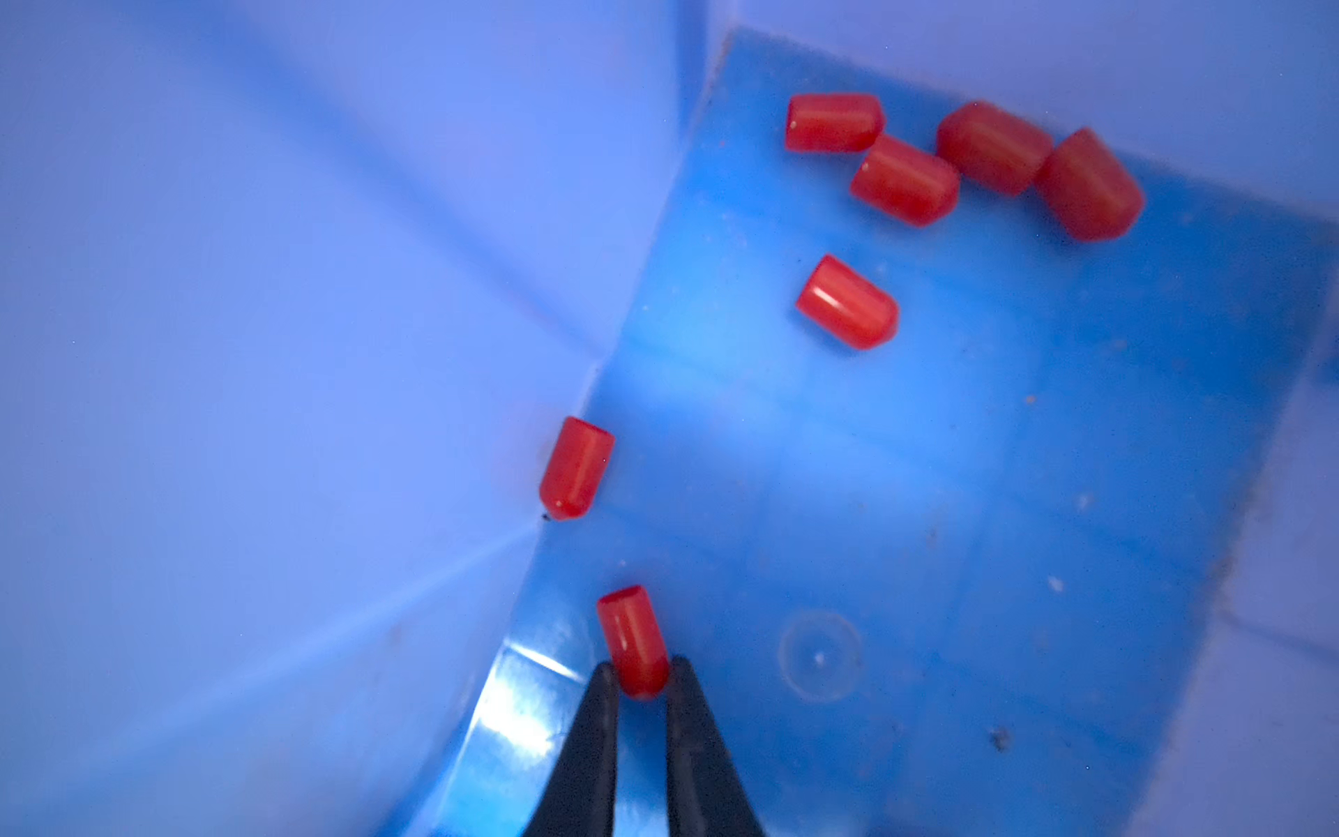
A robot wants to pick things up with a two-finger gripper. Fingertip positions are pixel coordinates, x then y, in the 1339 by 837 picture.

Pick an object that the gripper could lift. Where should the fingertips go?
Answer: [[794, 228], [894, 394]]

